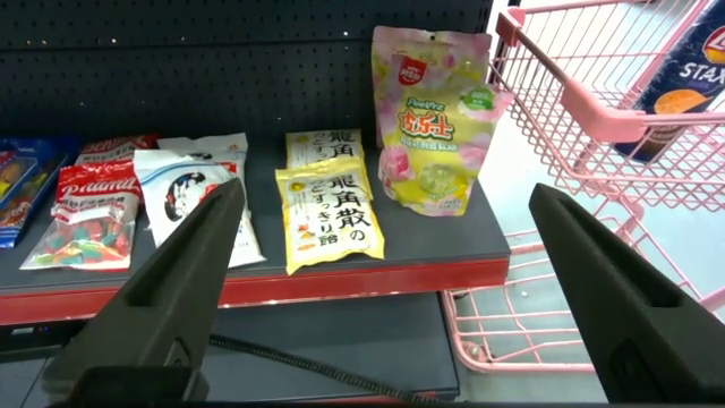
(1) What's the depth of point x=249, y=31 in this frame, in cm?
Solution: 52 centimeters
(2) please estimate depth for the pink-and-green bag near x=436, y=119
Give it in cm.
Solution: 44 centimeters
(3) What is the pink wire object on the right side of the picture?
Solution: A shopping cart.
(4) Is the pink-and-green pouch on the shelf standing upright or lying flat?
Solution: It is standing upright.
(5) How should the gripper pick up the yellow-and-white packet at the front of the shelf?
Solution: Grip it gently by its sides and lift it slowly, so that the soft packet is not crushed or torn.
